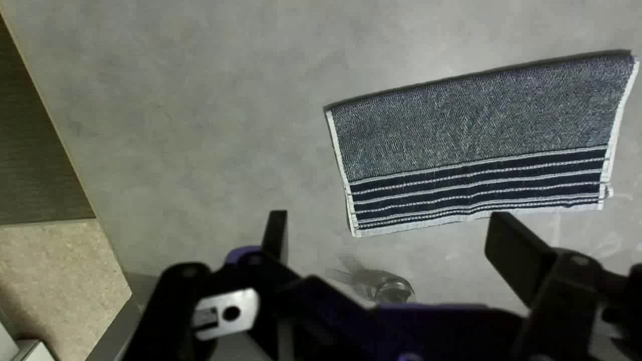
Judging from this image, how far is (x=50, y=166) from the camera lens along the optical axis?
1445mm

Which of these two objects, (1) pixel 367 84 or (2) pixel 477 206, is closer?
(1) pixel 367 84

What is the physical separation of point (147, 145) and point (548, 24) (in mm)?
637

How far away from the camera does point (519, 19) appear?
50.6 cm

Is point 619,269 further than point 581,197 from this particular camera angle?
Yes

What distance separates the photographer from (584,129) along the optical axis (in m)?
0.565

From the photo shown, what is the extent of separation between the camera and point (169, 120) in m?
0.600

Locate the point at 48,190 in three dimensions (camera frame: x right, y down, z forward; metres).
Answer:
(-1.114, 0.034, 1.507)

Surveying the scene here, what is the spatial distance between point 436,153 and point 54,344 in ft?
7.848

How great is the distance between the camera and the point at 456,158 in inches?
23.72

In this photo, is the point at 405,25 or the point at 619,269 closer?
the point at 405,25

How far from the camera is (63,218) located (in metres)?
1.576

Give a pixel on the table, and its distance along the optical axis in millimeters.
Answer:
[175, 150], 625 millimeters

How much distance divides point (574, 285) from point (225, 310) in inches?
3.82

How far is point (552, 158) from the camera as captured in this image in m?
0.591

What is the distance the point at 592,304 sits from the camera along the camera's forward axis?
0.088 meters

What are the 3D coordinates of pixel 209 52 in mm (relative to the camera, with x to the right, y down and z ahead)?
(-165, -193, 546)

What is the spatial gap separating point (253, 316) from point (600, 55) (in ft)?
2.042
